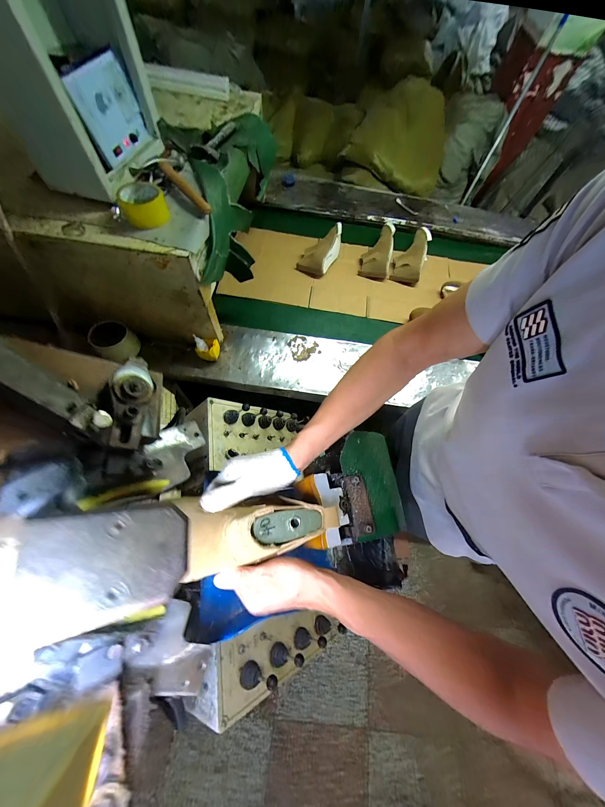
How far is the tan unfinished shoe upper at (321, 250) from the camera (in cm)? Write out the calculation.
Edges: (341, 223), (303, 273)
True span ≈ 28.2 cm
Span in the image = √((341 − 303)² + (273 − 223)²) = 63 px
Focal length ≈ 260 px
Distance from the camera = focal length × true span ÷ span in the image = 260 × 28.2 ÷ 63 = 116.4 cm
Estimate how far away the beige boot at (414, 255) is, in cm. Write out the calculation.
Edges: (421, 227), (402, 284)
True span ≈ 26.5 cm
Span in the image = √((421 − 402)² + (284 − 227)²) = 60 px
Distance from the camera = focal length × true span ÷ span in the image = 260 × 26.5 ÷ 60 = 114.8 cm
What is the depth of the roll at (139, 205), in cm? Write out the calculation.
Edges: (116, 204), (167, 204)
True span ≈ 12.0 cm
Span in the image = 167 − 116 = 51 px
Distance from the camera = focal length × true span ÷ span in the image = 260 × 12.0 ÷ 51 = 61.2 cm
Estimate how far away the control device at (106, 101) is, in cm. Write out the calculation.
Edges: (83, 62), (133, 156)
True span ≈ 24.8 cm
Span in the image = √((133 − 83)² + (156 − 62)²) = 106 px
Distance from the camera = focal length × true span ÷ span in the image = 260 × 24.8 ÷ 106 = 60.8 cm
